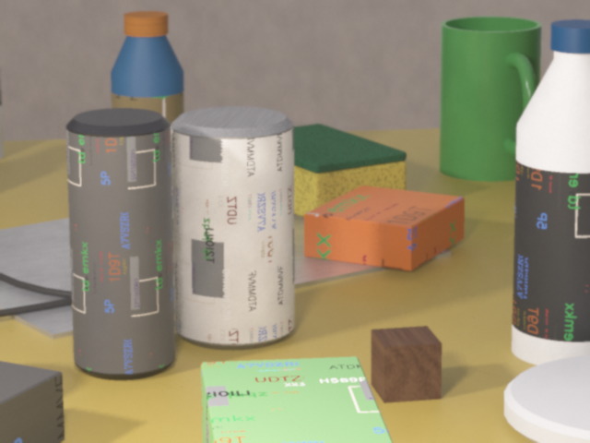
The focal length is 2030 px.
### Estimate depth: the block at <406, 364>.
101 cm

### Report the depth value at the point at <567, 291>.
105 cm

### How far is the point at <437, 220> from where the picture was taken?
126 cm

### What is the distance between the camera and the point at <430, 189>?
144 cm

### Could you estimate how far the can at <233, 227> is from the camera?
107 cm

